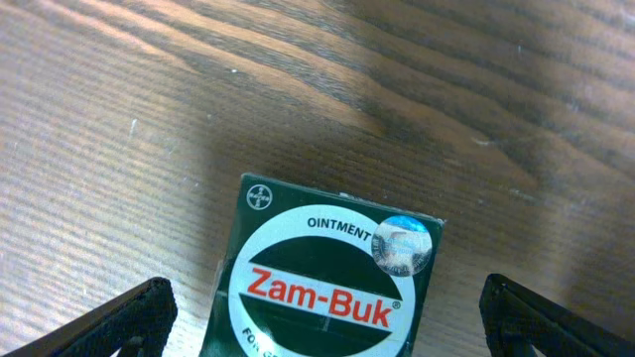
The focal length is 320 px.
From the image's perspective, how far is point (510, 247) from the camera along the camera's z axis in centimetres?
11.9

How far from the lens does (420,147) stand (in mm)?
122

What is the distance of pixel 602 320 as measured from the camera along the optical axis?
0.117 metres

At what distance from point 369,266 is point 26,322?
14.2 cm

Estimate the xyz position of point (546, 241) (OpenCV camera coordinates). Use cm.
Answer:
(8.4, 2.3, 11.9)

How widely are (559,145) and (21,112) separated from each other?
0.213 metres

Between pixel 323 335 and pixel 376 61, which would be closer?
pixel 323 335

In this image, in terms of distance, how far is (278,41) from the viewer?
0.126 meters

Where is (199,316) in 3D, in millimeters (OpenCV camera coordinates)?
(-47, 54, 126)

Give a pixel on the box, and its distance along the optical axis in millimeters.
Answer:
(327, 273), 99 millimeters

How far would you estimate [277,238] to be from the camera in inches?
3.98

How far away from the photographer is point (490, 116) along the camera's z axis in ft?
0.395

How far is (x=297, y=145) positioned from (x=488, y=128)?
0.072 m

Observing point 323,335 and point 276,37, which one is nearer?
point 323,335

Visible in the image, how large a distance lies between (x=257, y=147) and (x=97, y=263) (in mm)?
80

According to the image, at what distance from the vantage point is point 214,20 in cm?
12.7

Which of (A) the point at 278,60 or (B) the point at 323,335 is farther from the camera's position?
(A) the point at 278,60

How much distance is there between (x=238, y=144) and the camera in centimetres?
12.7
